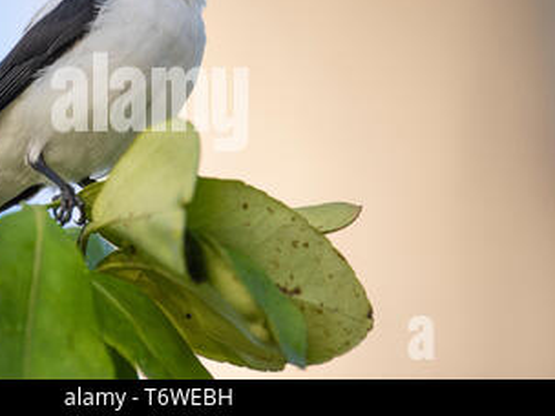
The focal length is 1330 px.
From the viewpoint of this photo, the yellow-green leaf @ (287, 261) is 377 mm away.
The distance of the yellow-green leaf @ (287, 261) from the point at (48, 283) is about 70 mm.
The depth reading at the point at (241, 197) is 373 mm.
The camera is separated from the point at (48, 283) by 356 mm.
